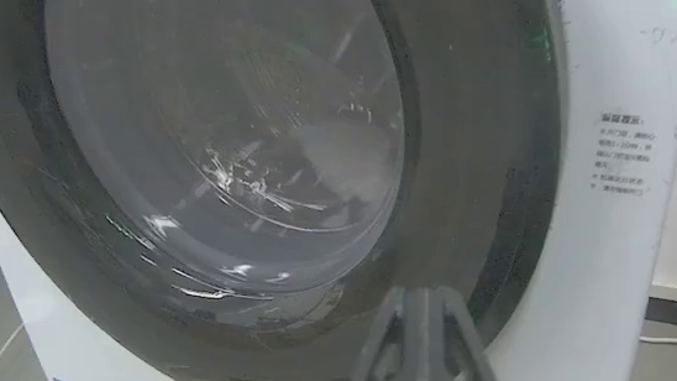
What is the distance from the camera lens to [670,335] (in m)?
0.858

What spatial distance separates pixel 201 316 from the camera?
0.483m

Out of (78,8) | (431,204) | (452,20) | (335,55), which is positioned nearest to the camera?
(452,20)

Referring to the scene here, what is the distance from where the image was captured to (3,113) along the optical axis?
1.671ft

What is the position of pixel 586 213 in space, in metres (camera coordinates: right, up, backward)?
(0.146, -0.013, -0.344)

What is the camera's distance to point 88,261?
529 mm

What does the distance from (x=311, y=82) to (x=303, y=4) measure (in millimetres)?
52

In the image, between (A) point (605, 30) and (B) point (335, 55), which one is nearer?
(A) point (605, 30)

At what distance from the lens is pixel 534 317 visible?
38.7 centimetres

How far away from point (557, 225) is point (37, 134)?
1.338 feet

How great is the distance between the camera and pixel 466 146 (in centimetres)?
32.2

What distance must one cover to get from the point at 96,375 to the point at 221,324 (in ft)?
0.862

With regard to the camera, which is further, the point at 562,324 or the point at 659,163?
the point at 562,324

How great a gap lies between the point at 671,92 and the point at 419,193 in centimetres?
14.4

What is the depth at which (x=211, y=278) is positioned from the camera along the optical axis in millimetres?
508

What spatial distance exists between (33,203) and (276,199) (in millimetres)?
203

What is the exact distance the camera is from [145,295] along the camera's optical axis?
0.511 meters

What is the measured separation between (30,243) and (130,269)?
0.101 m

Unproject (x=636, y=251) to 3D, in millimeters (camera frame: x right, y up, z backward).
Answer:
(176, -35, -338)

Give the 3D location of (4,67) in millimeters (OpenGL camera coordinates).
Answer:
(-252, 91, -497)

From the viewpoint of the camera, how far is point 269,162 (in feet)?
1.597

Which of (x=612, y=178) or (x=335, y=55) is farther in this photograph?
(x=335, y=55)

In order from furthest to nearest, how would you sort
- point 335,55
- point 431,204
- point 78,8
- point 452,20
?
1. point 78,8
2. point 335,55
3. point 431,204
4. point 452,20
